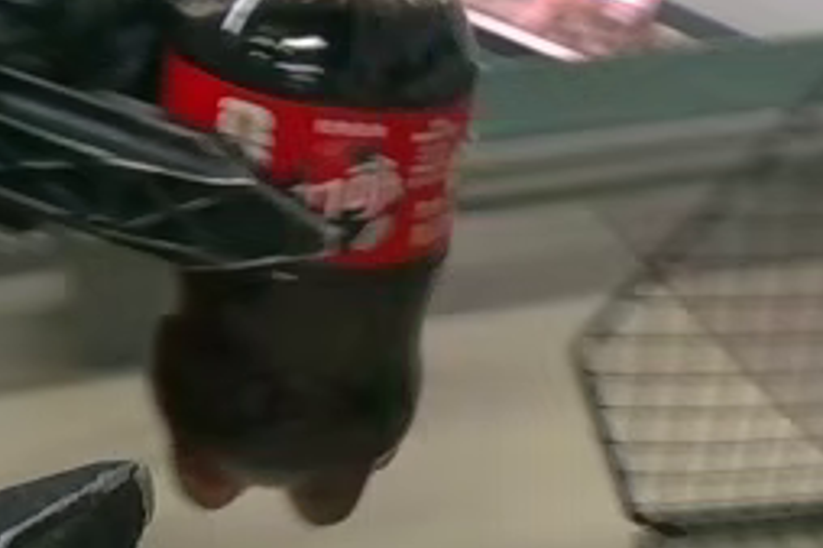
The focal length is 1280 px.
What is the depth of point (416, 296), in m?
0.278
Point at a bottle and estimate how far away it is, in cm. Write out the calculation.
Location: (319, 34)
Edge pixels: (164, 104), (458, 152)
Span in pixels = √((458 − 164)² + (152 − 104)²) = 298 px
Actual span ≈ 5.9 cm
Distance = focal length × actual span / span in pixels = 1280 × 5.9 / 298 = 25.3 cm
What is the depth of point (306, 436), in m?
0.284
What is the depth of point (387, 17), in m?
0.242
